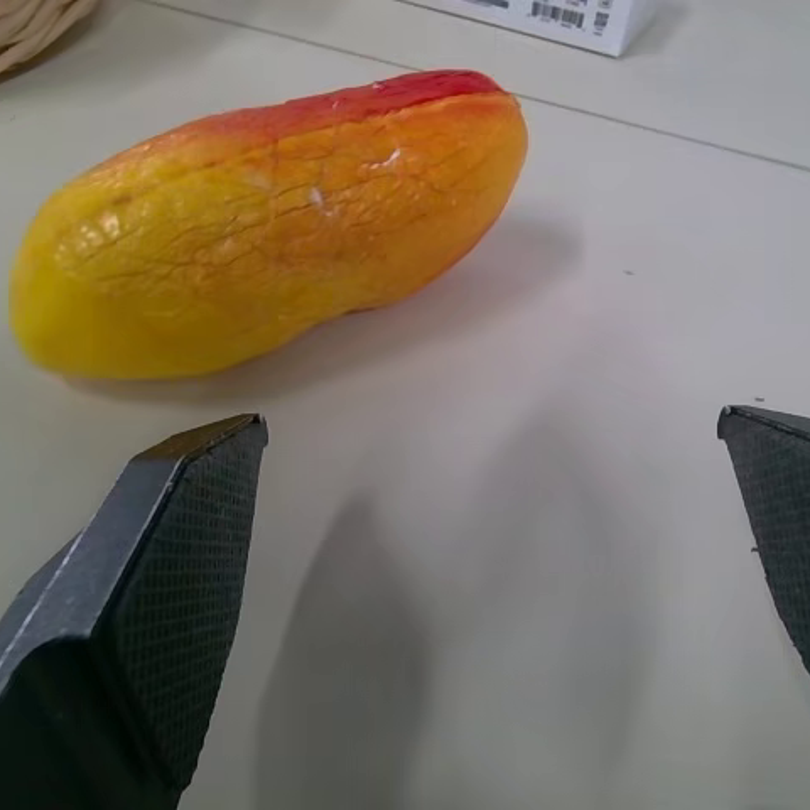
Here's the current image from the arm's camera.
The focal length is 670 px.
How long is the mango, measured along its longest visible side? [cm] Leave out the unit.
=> 11.0
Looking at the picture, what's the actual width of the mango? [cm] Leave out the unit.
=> 4.3
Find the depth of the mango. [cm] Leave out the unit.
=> 11.8
